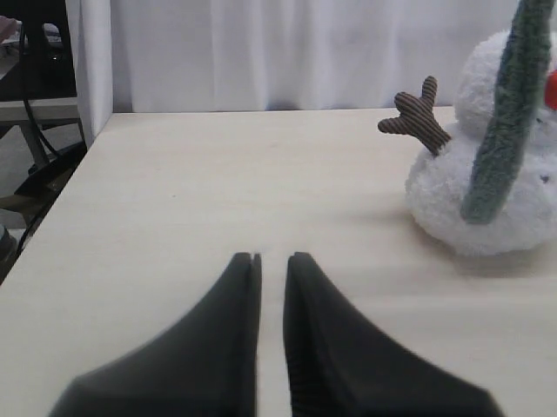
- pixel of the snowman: (443, 200)
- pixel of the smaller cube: No smaller cube visible
